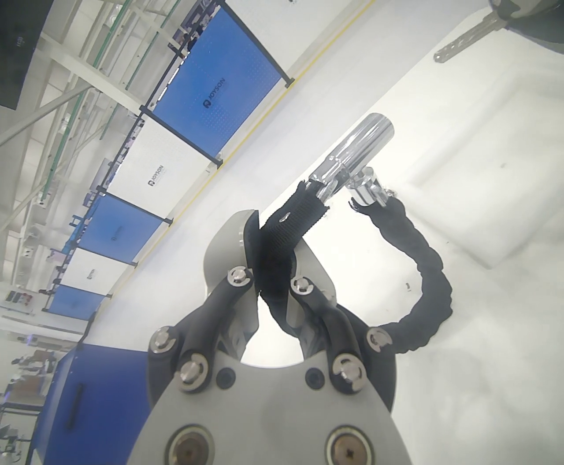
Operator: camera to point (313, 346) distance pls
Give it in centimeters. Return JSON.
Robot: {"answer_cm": 7.9}
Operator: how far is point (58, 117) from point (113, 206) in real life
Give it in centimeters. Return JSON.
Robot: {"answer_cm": 206.3}
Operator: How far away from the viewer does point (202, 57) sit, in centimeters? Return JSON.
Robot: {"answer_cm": 229.1}
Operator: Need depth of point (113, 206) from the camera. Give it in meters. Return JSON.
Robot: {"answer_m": 3.329}
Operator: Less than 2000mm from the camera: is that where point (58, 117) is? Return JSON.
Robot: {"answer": false}
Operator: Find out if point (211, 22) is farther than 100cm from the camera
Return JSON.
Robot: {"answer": true}
